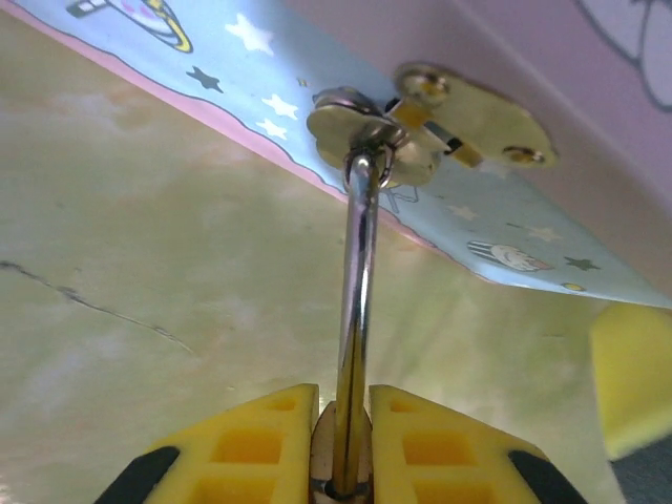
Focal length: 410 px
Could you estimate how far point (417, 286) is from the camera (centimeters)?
about 12 centimeters

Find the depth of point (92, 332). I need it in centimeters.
about 9 centimeters

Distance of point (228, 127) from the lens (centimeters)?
about 9 centimeters

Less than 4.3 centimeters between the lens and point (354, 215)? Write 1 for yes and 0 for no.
0

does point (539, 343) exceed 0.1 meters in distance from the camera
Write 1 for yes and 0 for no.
1

